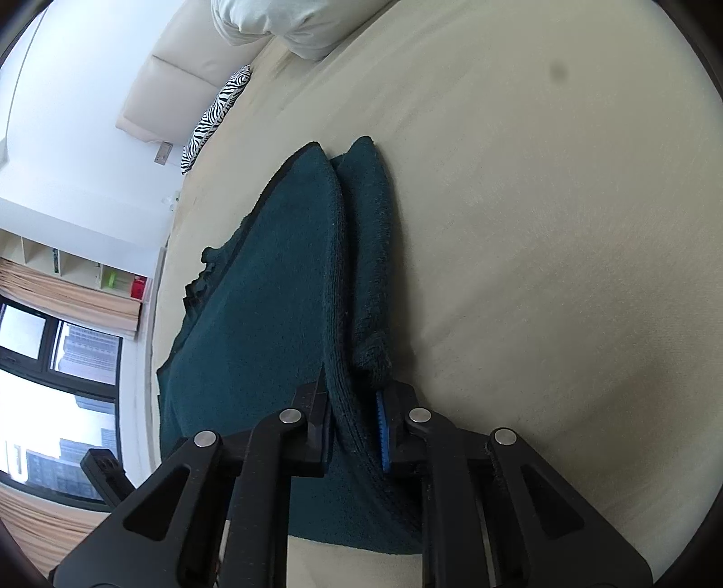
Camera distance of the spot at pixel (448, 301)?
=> Somewhere near 4.2 inches.
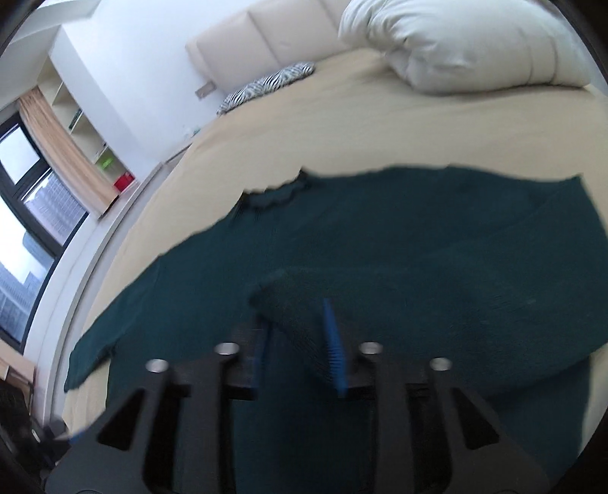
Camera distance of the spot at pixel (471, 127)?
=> Somewhere near 9.5 inches.
